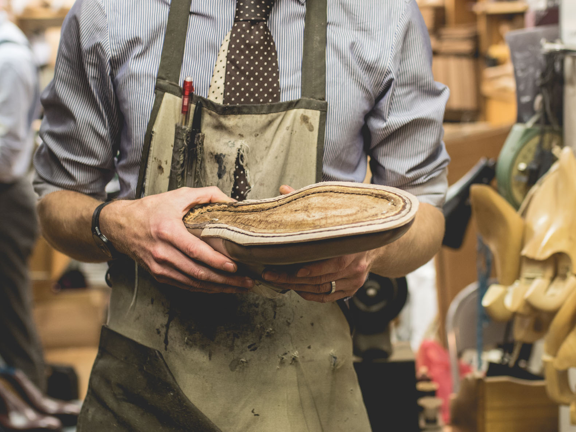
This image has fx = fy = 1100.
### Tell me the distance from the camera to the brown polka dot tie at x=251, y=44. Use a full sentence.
The depth of the brown polka dot tie at x=251, y=44 is 1.52 m.

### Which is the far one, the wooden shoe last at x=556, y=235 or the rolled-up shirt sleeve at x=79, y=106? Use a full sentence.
Of the pair the wooden shoe last at x=556, y=235 and the rolled-up shirt sleeve at x=79, y=106, the one farther out is the wooden shoe last.

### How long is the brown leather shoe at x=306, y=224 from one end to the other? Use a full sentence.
The true length of the brown leather shoe at x=306, y=224, not its pixel size, is 0.25 m.

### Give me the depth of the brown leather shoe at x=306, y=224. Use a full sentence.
The camera depth at the brown leather shoe at x=306, y=224 is 1.21 m.

